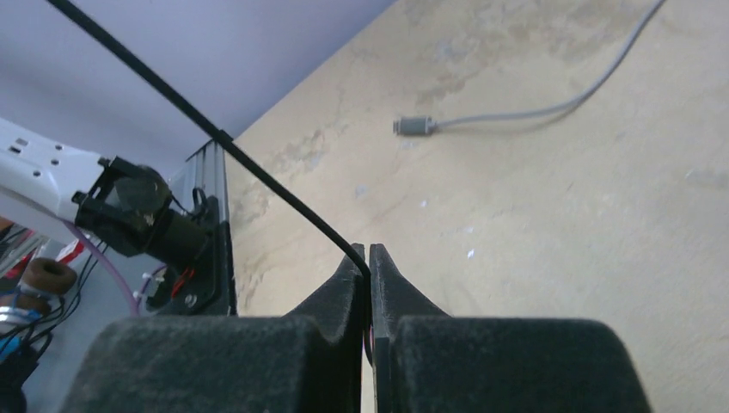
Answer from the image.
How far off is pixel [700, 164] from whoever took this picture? roughly 0.229 m
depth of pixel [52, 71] roughly 0.564 m
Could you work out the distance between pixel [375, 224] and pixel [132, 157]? roughly 0.563 m
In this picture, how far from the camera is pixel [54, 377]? roughly 0.522 m
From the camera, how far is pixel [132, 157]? roughly 0.683 m
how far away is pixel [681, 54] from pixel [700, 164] roughly 0.105 m
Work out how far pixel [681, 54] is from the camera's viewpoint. roughly 0.277 m
